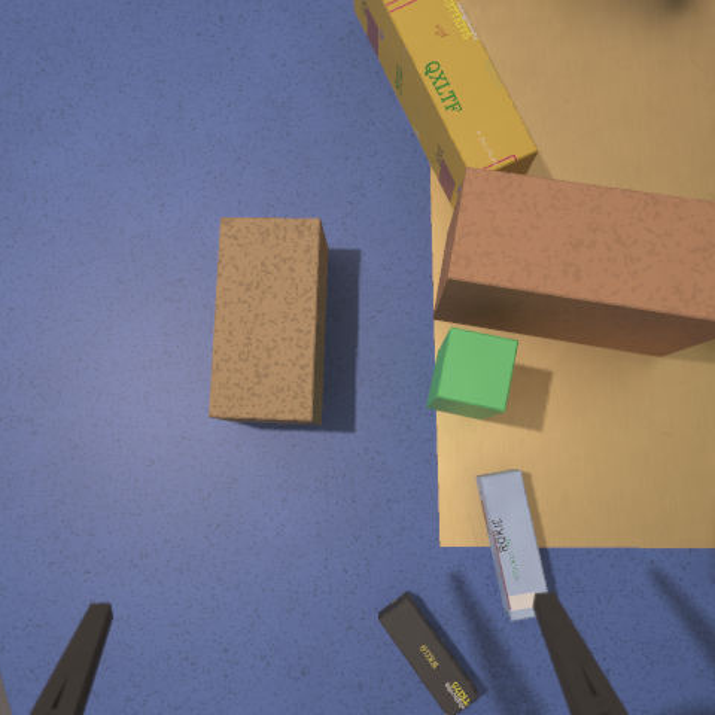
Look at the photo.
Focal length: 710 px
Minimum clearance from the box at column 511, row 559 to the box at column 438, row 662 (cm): 3.5 cm
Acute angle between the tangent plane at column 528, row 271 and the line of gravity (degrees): 90°
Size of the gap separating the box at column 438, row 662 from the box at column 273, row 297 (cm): 9.9 cm
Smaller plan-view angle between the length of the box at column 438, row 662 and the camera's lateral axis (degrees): 53°
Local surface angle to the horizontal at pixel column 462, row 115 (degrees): 0°
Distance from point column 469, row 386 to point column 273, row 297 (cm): 10.6 cm
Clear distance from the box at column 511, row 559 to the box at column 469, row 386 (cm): 2.9 cm
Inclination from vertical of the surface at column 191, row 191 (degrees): 90°
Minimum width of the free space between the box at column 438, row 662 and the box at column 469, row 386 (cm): 9.7 cm
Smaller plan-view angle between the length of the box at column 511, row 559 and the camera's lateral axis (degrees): 79°
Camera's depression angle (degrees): 82°
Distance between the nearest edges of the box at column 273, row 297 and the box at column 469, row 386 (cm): 5.7 cm
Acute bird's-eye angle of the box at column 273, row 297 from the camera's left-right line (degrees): 88°
